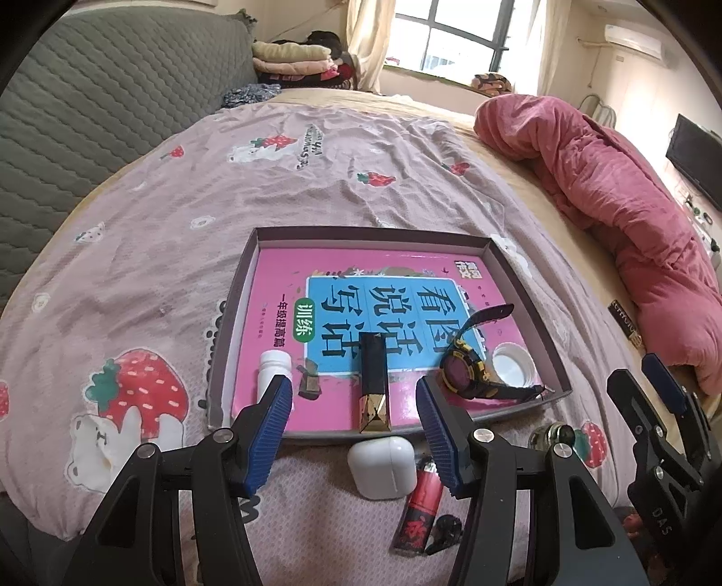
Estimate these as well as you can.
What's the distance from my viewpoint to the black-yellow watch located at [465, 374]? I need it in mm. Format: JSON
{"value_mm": 201}

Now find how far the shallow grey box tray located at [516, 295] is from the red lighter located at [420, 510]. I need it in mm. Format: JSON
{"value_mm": 250}

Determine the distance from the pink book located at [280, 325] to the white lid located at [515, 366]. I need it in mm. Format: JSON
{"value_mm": 229}

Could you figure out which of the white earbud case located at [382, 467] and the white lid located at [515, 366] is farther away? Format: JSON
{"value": "white lid"}

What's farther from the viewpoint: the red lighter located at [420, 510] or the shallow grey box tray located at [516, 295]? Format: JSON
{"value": "shallow grey box tray"}

